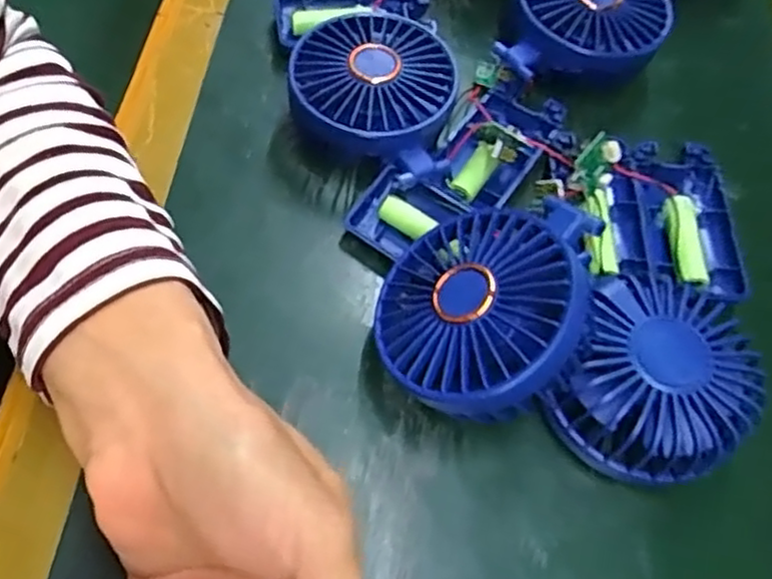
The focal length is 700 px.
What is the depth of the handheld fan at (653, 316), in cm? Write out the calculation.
Edge pixels: (704, 148), (638, 485)
Physical size ≈ 16.1 cm
Apparent size = √((704 - 638)² + (485 - 148)²) = 343 px
Distance from the camera = focal length · physical size / apparent size = 700 · 16.1 / 343 = 32.9 cm
